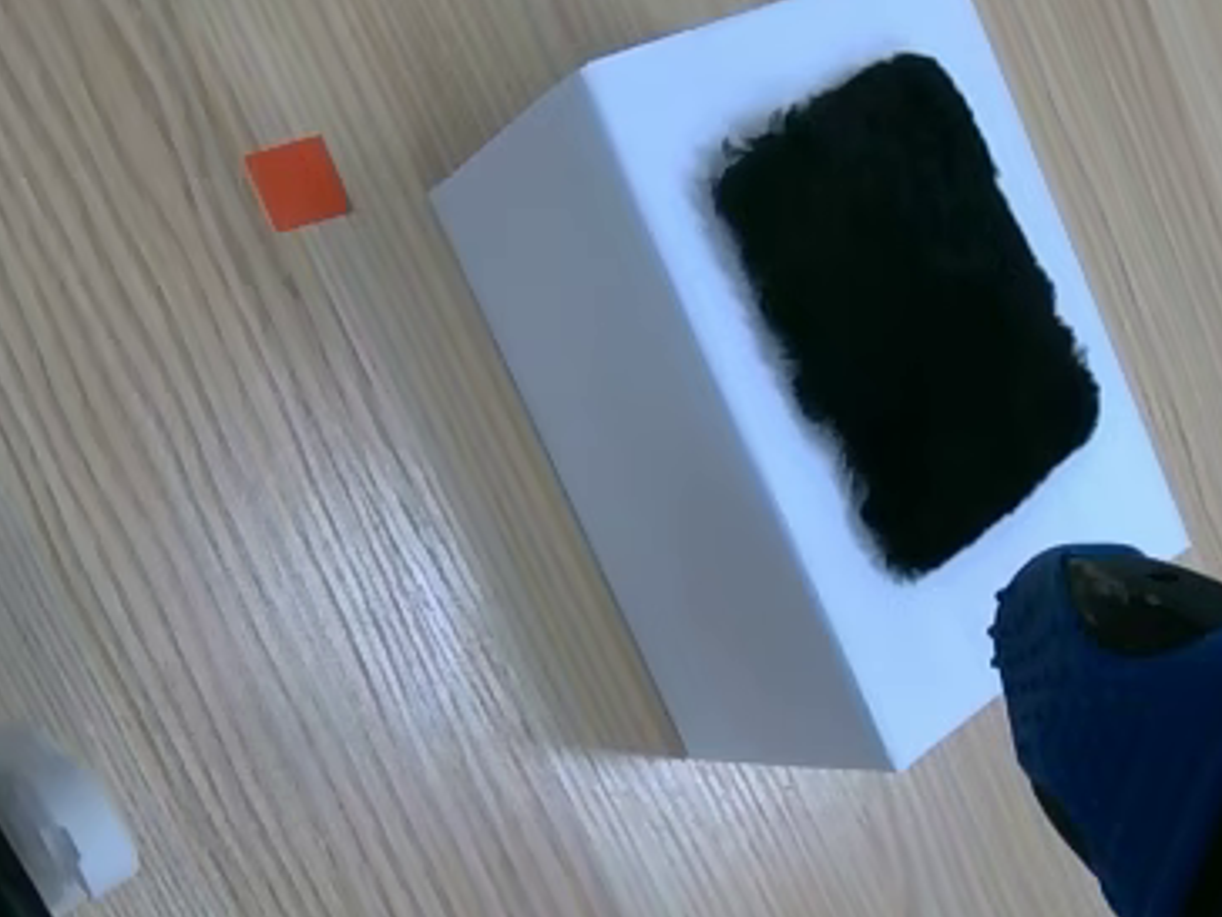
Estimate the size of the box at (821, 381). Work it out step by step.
Physical size ≈ 15.1 cm
Opposite edges: (675, 39), (966, 718)
Apparent size = sqrt((966 - 675)^2 + (718 - 39)^2) = 739 px
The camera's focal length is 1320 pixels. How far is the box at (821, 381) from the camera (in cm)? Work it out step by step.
Depth = focal length * physical size / apparent size = 1320 * 15.1 / 739 = 27.0 cm
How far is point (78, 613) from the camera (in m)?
0.27
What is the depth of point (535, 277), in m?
0.29
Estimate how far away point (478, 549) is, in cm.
31.3
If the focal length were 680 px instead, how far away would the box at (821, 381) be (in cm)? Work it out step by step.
Depth = focal length * physical size / apparent size = 680 * 15.1 / 739 = 13.9 cm
